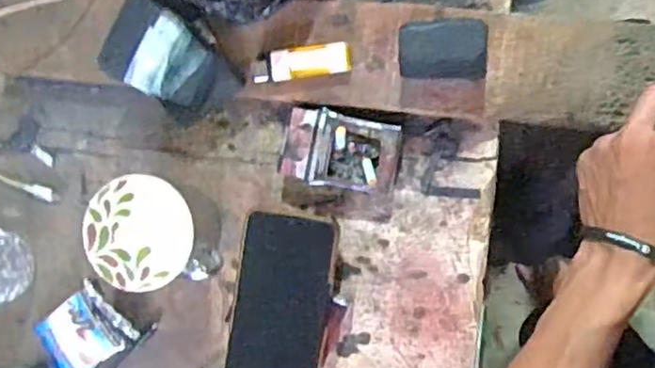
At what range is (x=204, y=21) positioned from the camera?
20.93 inches

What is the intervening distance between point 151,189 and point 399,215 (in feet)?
0.649

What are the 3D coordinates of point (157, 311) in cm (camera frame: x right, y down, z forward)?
(-14.3, 10.8, 58.4)

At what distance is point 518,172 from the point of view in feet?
2.074

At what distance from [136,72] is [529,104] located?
322 millimetres

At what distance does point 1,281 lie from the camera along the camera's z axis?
60.4 centimetres

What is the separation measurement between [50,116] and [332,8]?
279 millimetres

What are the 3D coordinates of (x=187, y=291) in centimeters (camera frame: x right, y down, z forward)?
(-11.7, 9.1, 58.0)

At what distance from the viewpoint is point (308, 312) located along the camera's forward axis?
52.8cm

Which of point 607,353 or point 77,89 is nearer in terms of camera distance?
point 607,353

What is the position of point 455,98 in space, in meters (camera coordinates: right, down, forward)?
(0.106, -0.071, 0.520)

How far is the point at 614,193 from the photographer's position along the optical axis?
0.426 m

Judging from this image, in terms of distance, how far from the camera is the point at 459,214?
532mm

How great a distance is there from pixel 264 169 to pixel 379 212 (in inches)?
4.24

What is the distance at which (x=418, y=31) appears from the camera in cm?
48.3

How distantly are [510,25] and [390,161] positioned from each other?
145 mm

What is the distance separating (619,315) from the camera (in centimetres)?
40.8

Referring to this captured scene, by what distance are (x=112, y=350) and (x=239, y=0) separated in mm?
328

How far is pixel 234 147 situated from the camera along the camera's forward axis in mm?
575

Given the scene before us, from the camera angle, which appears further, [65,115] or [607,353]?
[65,115]
